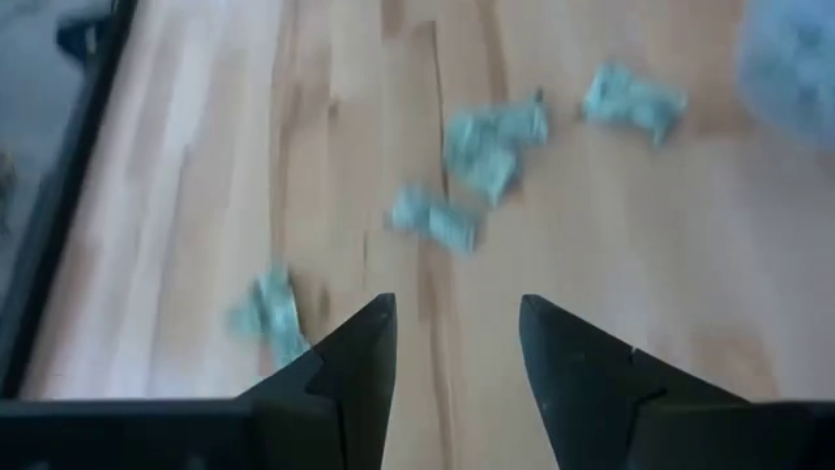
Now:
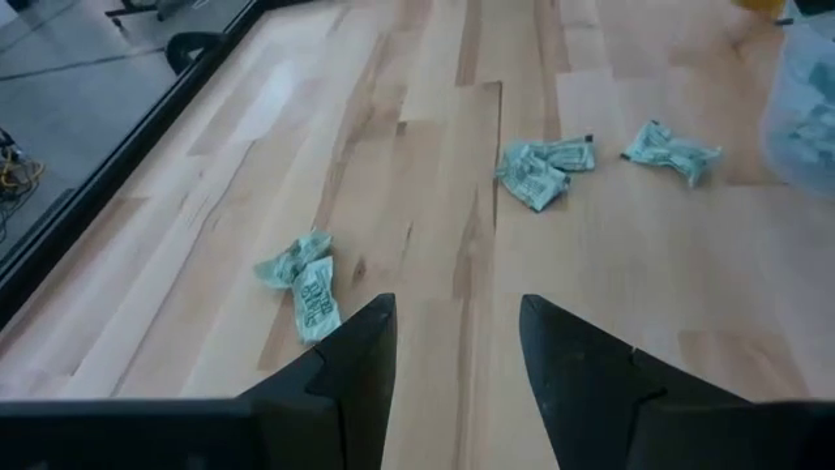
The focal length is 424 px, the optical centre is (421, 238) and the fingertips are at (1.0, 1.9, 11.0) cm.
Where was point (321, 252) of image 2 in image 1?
[282, 289]
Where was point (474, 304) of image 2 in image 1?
[441, 323]
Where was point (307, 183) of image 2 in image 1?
[252, 198]
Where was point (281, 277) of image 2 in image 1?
[250, 325]
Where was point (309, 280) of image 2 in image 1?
[277, 325]
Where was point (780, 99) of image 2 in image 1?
[757, 21]
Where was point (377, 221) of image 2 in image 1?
[331, 237]
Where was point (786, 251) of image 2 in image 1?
[762, 219]
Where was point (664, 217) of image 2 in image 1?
[629, 190]
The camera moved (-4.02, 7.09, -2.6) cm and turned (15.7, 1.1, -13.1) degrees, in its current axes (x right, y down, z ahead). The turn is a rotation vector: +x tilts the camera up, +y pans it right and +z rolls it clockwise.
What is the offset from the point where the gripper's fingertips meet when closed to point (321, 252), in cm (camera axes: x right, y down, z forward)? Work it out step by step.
Match in image 1: (282, 289)
Lens distortion: small
With the camera's turn undone = (282, 289) rotated by (-15.7, -1.1, 13.1) degrees = (241, 376)
Parallax in y = 376 - 252 = 124 px
Pixels from centre = 376 - 238 = 138 px
Depth = (focal length * move down - pixels from centre * move ahead) / parallax = (424 * 7.09 - 138 * (-2.6)) / 124 = (3006.16 - (-358.8)) / 124 = 3364.96 / 124 = 27.1 cm
Right of the camera = (x - centre x) * depth / focal length = (321 - 421) * 27.1 / 424 = -6.4 cm
Down from the camera = (y - centre y) * depth / focal length = (252 - 238) * 27.1 / 424 = 0.9 cm
From the fingertips = (right, down, depth) - fingertips = (-6.4, 0.9, 27.1) - (1.0, 1.9, 11.0) = (-7.4, -1.0, 16.1) cm
Would the fingertips close on that exact spot? no
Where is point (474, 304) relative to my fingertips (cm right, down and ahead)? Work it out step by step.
Match in image 1: (441, 323)
Lens distortion: small
With the camera's turn undone = (441, 323) rotated by (-15.7, -1.1, 13.1) degrees = (398, 455)
Parallax in y = 455 - 304 = 151 px
Pixels from centre = 455 - 238 = 217 px
Depth = (focal length * move down - pixels from centre * move ahead) / parallax = (424 * 7.09 - 217 * (-2.6)) / 151 = (3006.16 - (-564.2)) / 151 = 3570.36 / 151 = 23.6 cm
Right of the camera = (x - centre x) * depth / focal length = (474 - 421) * 23.6 / 424 = 3.0 cm
Down from the camera = (y - centre y) * depth / focal length = (304 - 238) * 23.6 / 424 = 3.7 cm
From the fingertips = (right, down, depth) - fingertips = (3.0, 3.7, 23.6) - (1.0, 1.9, 11.0) = (2.0, 1.8, 12.6) cm
Would the fingertips close on that exact spot? no
